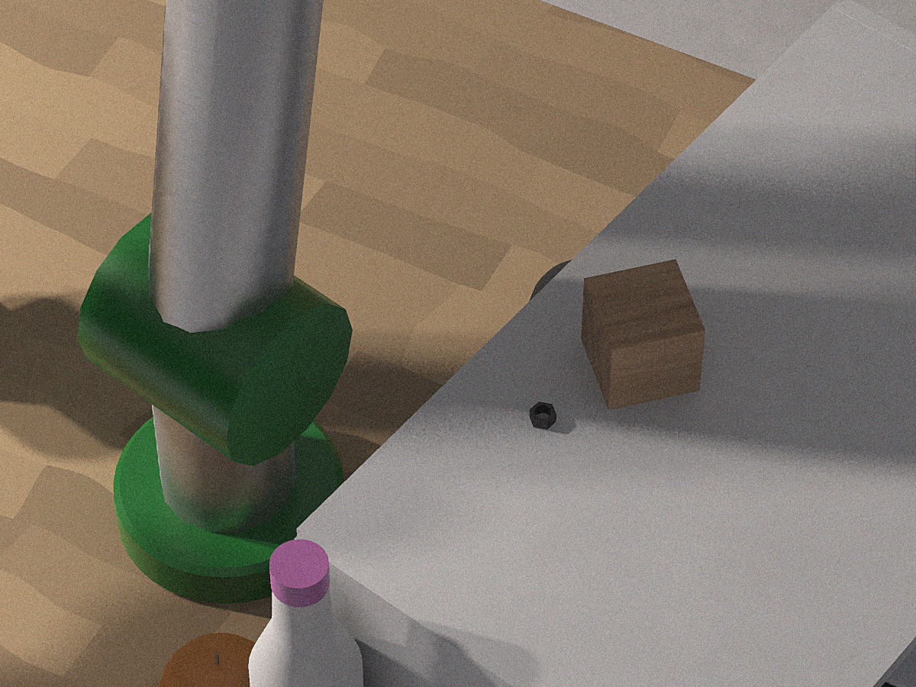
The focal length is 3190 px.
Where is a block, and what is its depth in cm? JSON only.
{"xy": [642, 334], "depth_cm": 169.1}
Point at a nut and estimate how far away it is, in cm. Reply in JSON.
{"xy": [543, 421], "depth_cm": 171.1}
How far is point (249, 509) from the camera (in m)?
1.845
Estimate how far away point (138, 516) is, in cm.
186.5
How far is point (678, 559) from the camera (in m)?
1.663
